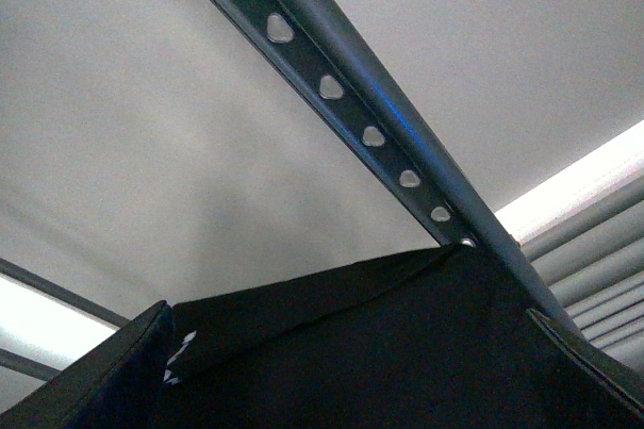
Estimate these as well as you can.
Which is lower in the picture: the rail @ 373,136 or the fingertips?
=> The fingertips.
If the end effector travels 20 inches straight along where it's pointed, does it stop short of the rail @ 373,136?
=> No.
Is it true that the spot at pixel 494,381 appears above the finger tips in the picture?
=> No.
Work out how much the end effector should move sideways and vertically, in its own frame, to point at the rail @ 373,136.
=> Right 0.046 meters and down 0.026 meters.
